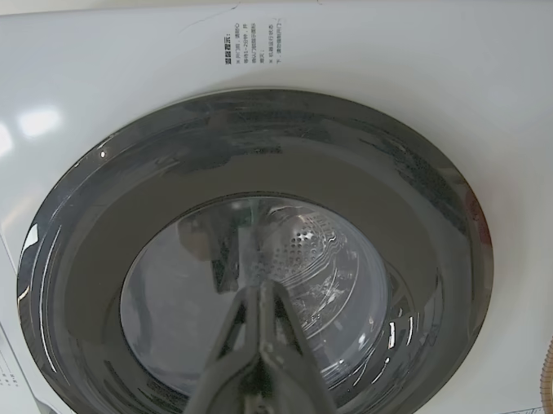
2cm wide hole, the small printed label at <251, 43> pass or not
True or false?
False
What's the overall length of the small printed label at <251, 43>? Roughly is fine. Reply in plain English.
End to end, the small printed label at <251, 43> spans about 5cm.
